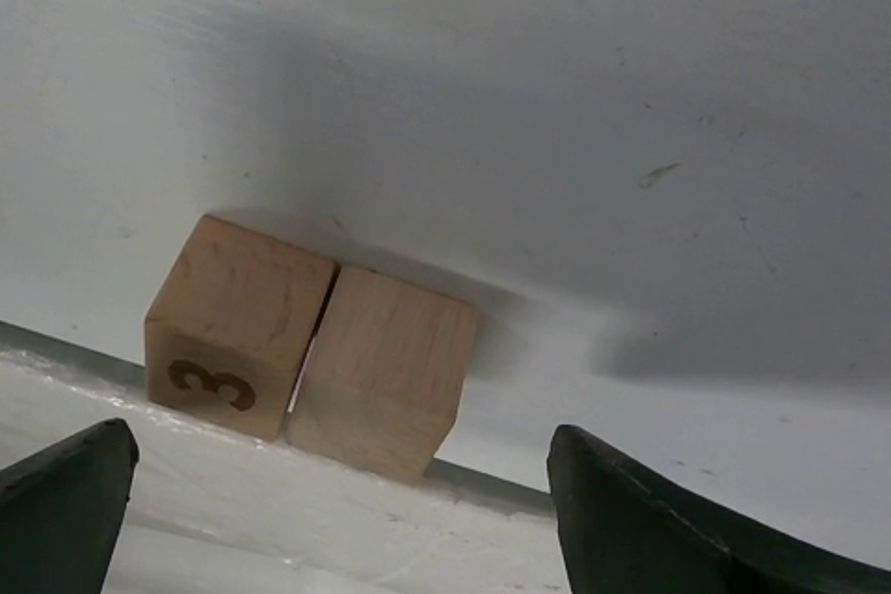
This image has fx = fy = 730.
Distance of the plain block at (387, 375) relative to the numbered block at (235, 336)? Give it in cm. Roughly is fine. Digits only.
3
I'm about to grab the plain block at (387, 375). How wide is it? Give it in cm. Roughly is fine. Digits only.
3
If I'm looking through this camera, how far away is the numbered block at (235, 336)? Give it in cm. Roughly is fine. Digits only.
14
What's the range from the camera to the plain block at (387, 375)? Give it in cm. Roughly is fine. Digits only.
14
